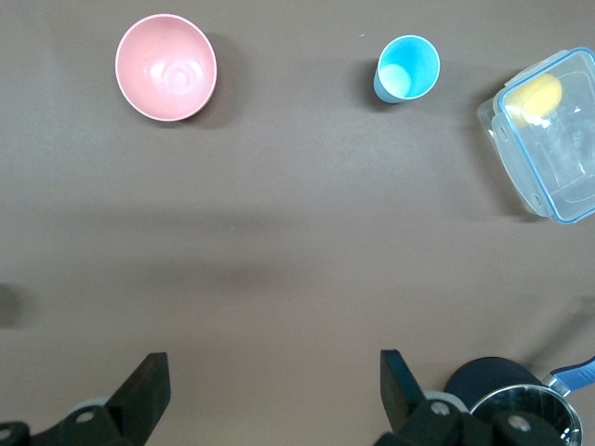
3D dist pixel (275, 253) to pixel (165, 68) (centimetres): 31.3
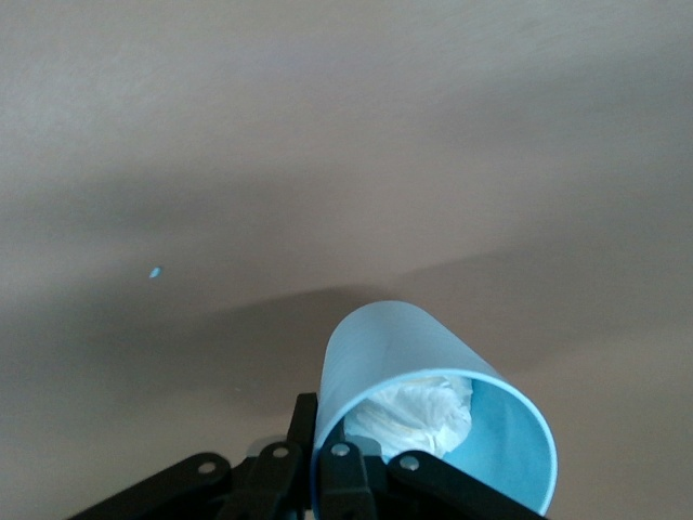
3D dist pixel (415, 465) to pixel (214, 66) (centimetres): 19.1
